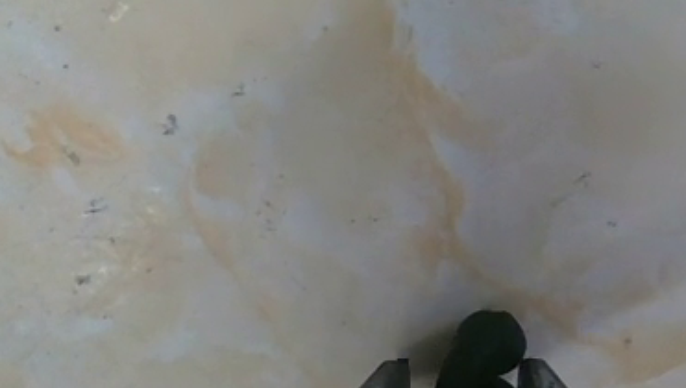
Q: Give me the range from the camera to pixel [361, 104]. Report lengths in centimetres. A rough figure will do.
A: About 13 cm
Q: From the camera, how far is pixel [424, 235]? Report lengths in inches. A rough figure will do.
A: About 6 in
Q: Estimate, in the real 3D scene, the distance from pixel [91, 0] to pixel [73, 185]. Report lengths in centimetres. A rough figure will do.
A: About 3 cm
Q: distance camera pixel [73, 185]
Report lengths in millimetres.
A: About 133 mm
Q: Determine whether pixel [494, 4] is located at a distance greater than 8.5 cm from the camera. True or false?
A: True
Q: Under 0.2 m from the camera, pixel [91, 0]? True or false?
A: True
